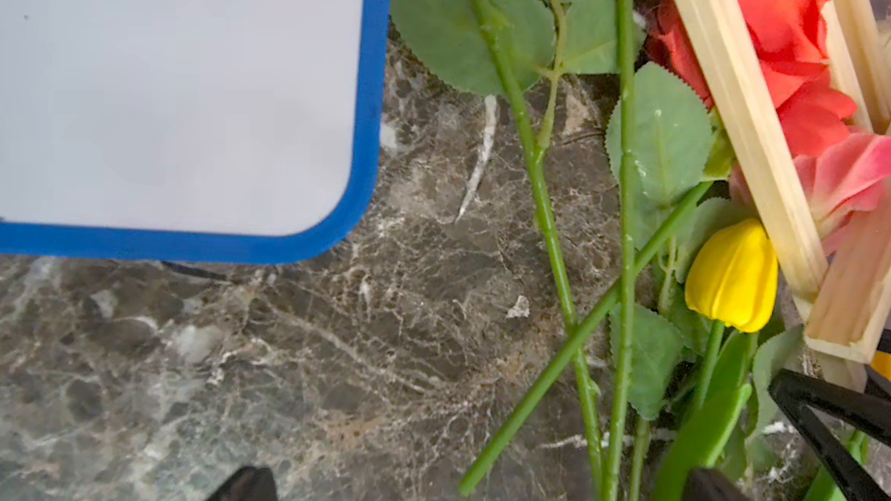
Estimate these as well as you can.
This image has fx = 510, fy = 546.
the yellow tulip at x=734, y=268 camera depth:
21 cm
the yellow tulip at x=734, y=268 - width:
3 cm
